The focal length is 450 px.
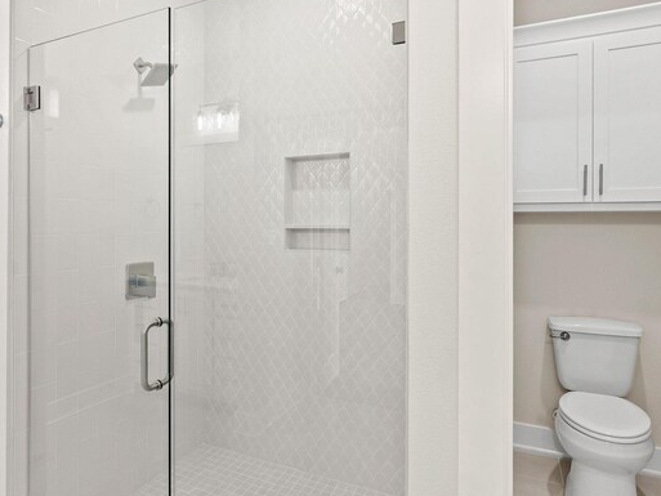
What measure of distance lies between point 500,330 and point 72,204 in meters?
1.44

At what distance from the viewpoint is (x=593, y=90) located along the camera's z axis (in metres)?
2.39

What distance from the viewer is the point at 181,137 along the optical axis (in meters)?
1.40

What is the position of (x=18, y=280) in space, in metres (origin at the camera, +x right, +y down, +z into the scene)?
(-1.14, 0.12, 1.59)

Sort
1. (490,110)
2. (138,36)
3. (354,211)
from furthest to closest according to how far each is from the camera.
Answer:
(138,36), (354,211), (490,110)

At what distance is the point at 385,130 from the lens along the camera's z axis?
1.18m

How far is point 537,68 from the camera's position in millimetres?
2503

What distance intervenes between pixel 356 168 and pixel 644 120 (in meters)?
1.90

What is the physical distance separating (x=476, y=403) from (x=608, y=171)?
1.88 meters

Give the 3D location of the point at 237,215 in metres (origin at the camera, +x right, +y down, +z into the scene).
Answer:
(-0.28, -0.10, 1.36)

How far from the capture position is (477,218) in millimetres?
1031

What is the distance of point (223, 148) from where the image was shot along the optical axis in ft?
4.47

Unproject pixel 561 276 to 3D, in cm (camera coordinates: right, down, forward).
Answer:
(133, 16, 268)

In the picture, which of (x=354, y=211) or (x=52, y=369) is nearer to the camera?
(x=354, y=211)

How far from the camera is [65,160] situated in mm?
1548

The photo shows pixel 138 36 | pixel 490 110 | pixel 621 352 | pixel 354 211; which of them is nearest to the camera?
pixel 490 110

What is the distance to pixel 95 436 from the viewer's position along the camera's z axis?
59.9 inches

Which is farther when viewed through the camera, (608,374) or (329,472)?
(608,374)

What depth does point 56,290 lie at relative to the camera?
158cm

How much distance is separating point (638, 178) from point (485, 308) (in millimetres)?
1829

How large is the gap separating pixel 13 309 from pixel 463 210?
1590mm

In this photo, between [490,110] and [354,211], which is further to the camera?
[354,211]

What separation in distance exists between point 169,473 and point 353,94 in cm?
129
